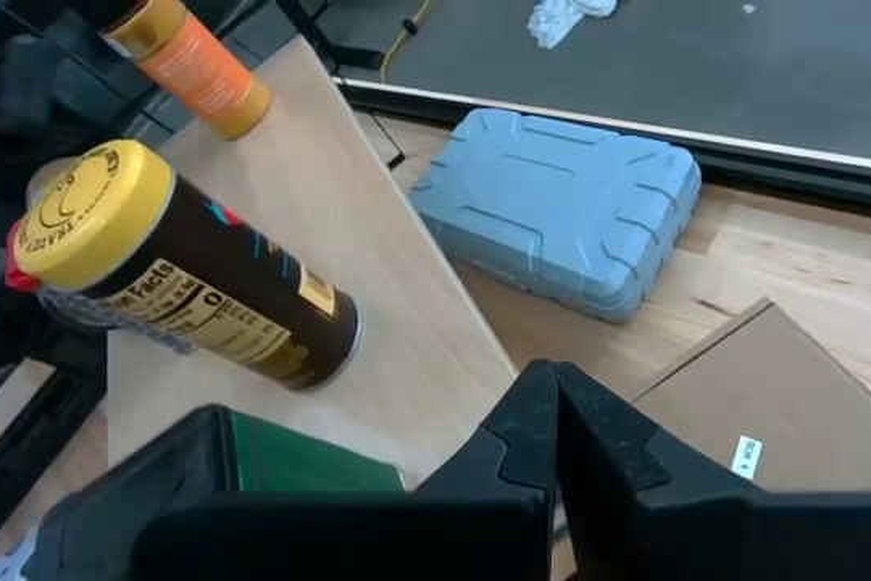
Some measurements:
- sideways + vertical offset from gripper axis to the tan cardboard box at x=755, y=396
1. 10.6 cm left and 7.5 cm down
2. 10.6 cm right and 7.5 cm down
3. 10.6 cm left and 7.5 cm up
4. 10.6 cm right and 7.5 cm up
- 2
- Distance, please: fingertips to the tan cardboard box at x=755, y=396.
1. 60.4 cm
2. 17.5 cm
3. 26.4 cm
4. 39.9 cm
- 2
